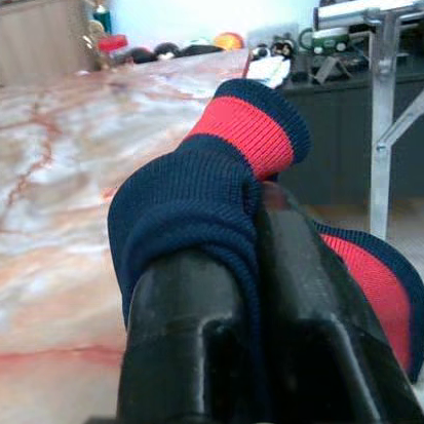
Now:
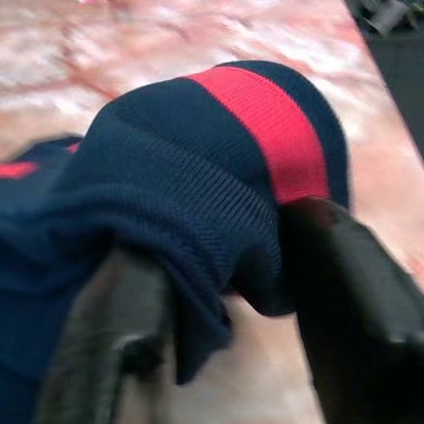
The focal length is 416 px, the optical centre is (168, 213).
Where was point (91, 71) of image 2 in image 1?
[46, 114]
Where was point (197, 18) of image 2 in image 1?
[136, 78]
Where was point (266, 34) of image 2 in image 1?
[178, 81]
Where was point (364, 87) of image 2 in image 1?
hidden
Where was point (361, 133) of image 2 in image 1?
hidden
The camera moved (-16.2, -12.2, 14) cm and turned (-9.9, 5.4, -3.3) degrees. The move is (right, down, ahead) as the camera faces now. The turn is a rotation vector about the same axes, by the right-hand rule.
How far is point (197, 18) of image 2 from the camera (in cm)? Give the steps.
In image 1: (136, 78)
Lens distortion: small
Without the rotation = (136, 78) rotated by (9.9, -5.4, 3.3) degrees = (103, -12)
Shift in x = 103 - 197 = -94 px
Pixels from centre = 103 - 168 = -65 px
Depth = (focal length * move right - pixels from centre * move ahead) / shift = (416 * (-16.2) - (-65) * 14) / (-94) = (-6739.2 - (-910)) / (-94) = -5829.2 / (-94) = 62.0 cm
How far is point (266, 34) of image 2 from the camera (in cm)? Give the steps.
In image 1: (178, 81)
Lens distortion: small
Without the rotation = (178, 81) rotated by (9.9, -5.4, 3.3) degrees = (148, -4)
Shift in x = 148 - 266 = -118 px
Pixels from centre = 148 - 168 = -20 px
Depth = (focal length * move right - pixels from centre * move ahead) / shift = (416 * (-16.2) - (-20) * 14) / (-118) = (-6739.2 - (-280)) / (-118) = -6459.2 / (-118) = 54.7 cm
